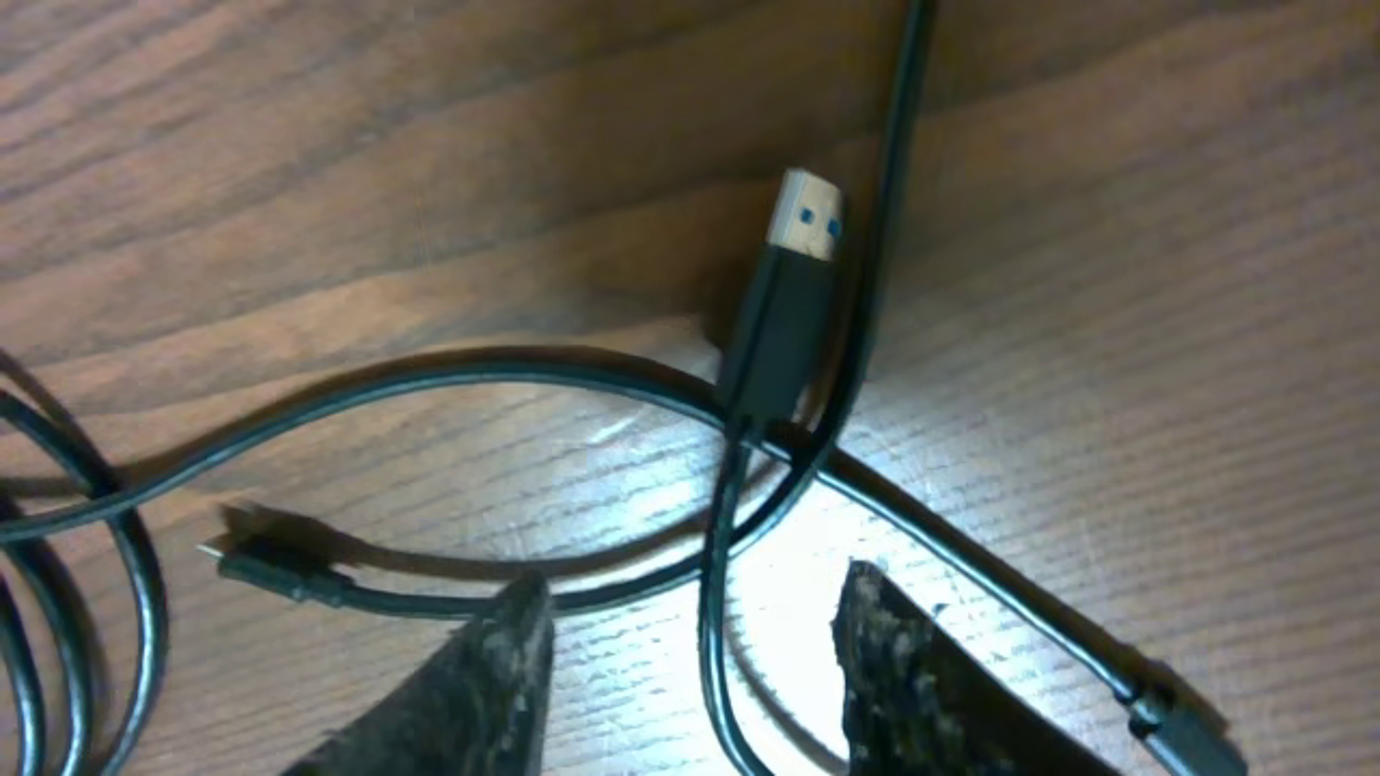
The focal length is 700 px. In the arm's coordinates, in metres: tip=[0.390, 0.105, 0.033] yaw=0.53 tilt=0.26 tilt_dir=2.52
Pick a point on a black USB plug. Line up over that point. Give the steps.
Black USB plug: at (773, 352)
Going straight down, the gripper lands at: (705, 533)
Gap right in the picture: about 0.011 m
Gap up in the picture: about 0.035 m
Picture right, in the arm's axes = (cos(yaw), sin(yaw)) = (cos(0.53), sin(0.53)) = (0.863, 0.506)
Picture up, in the arm's axes = (-sin(yaw), cos(yaw)) = (-0.506, 0.863)
Move = gap right * picture right + gap up * picture up = 0.011 * (0.863, 0.506) + 0.035 * (-0.506, 0.863) = (-0.008, 0.036) m
New position = tip + move = (0.390, 0.105) + (-0.008, 0.036) = (0.382, 0.141) m
Length of the move = sqrt((-0.008)^2 + 0.036^2) = 0.037 m
Lined up to begin with (within 0.02 m)? 0.037 >= 0.02, so no
